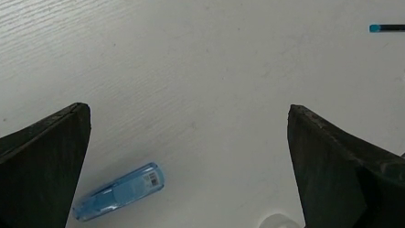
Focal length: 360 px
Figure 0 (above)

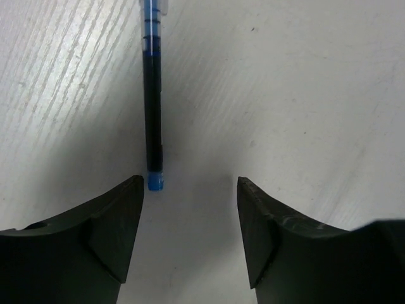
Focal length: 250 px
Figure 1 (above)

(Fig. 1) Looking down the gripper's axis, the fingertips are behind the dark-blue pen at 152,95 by 3.1 cm.
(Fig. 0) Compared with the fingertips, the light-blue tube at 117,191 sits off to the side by 7.0 cm to the left.
